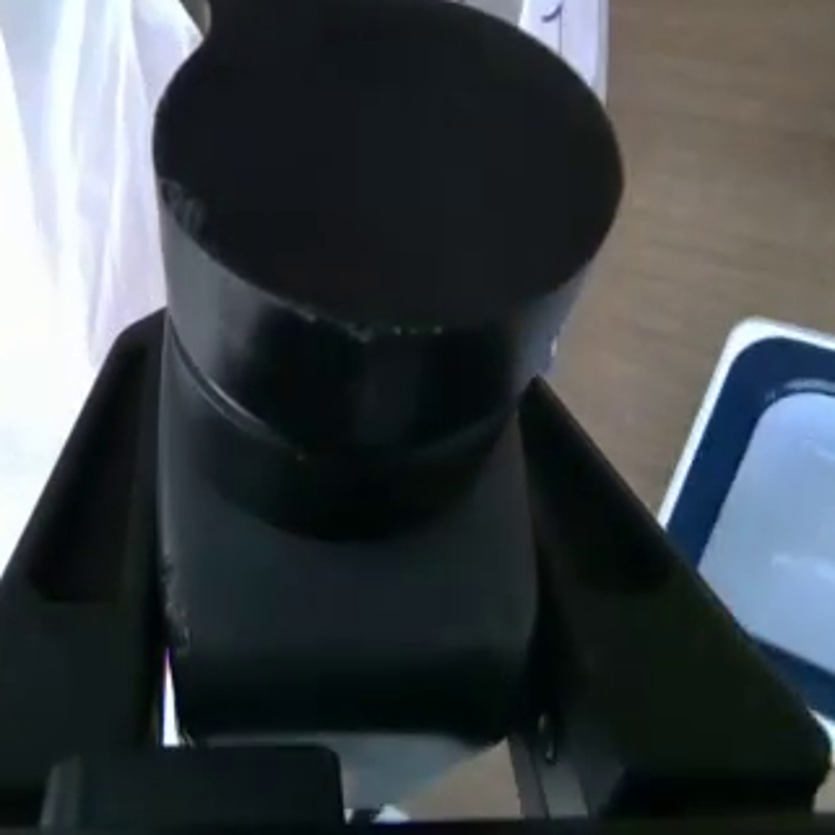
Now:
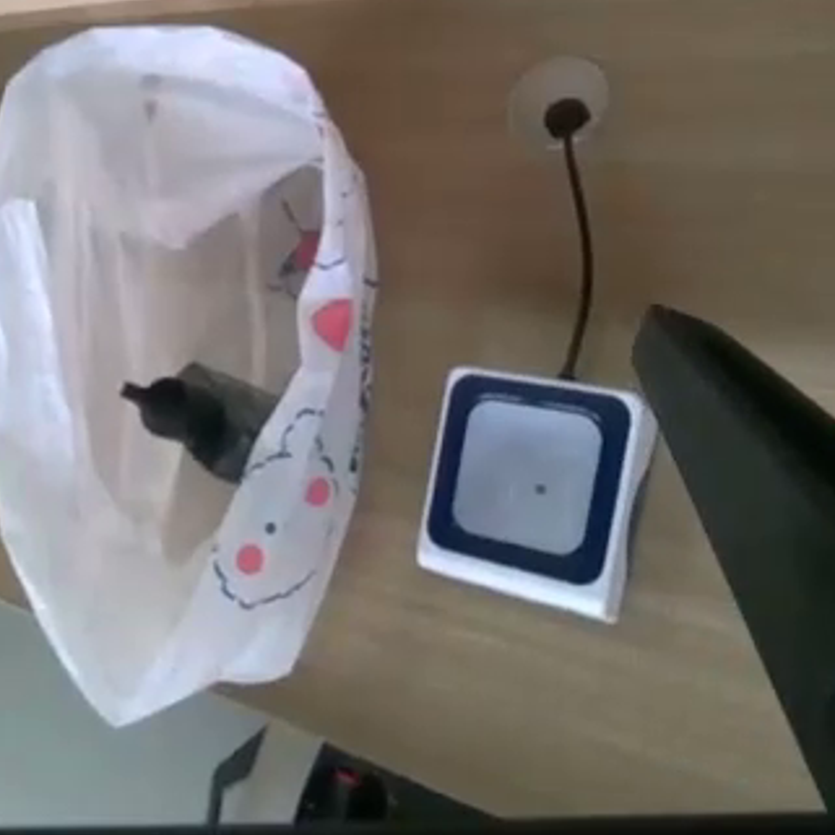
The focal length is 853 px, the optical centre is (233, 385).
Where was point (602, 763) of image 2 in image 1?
out of view
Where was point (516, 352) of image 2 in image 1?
out of view
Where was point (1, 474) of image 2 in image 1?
out of view
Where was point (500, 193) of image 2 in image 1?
out of view
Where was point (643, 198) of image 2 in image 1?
out of view
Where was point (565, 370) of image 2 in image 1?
out of view
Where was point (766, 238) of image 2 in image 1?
out of view
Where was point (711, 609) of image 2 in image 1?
out of view
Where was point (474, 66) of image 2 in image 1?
out of view
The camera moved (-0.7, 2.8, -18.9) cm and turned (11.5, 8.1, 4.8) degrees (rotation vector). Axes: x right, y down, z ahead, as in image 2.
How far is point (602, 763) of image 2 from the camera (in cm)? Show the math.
Match in image 1: out of view, so can't triangulate
Estimated depth ~ 41.5 cm
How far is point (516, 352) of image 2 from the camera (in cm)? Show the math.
Match in image 1: out of view, so can't triangulate
Estimated depth ~ 48.1 cm
